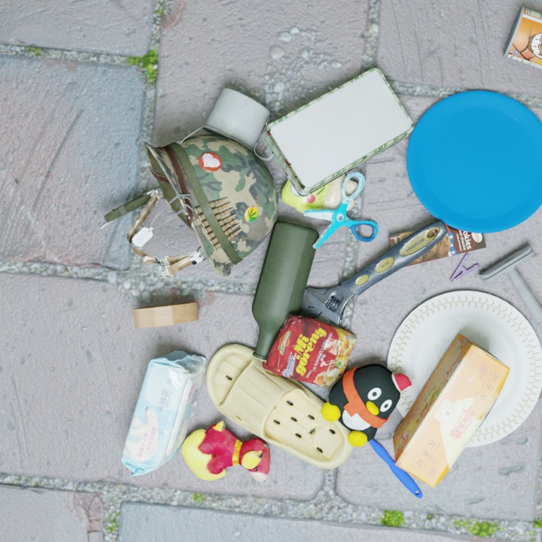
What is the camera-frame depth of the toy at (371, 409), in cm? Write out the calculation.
Opposite edges: (404, 374), (351, 445)
True size across the line of sight ≈ 13.1 cm
Apparent size = √((404 − 351)² + (445 − 374)²) = 89 px
Focal length ≈ 690 px
Depth = focal length × true size ÷ apparent size = 690 × 13.1 ÷ 89 = 101.6 cm
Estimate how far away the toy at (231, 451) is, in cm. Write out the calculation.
Opposite edges: (181, 451), (270, 451)
True size across the line of sight ≈ 13.6 cm
Apparent size = 270 − 181 = 89 px
Depth = focal length × true size ÷ apparent size = 690 × 13.6 ÷ 89 = 105.4 cm
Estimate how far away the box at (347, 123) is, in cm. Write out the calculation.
Opposite edges: (278, 164), (397, 97)
True size across the line of sight ≈ 20.3 cm
Apparent size = √((397 − 278)² + (164 − 97)²) = 137 px
Depth = focal length × true size ÷ apparent size = 690 × 20.3 ÷ 137 = 102.2 cm
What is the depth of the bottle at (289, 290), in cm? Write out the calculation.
Opposite edges: (297, 224), (262, 359)
True size across the line of sight ≈ 21.1 cm
Apparent size = √((297 − 262)² + (359 − 224)²) = 139 px
Depth = focal length × true size ÷ apparent size = 690 × 21.1 ÷ 139 = 104.7 cm
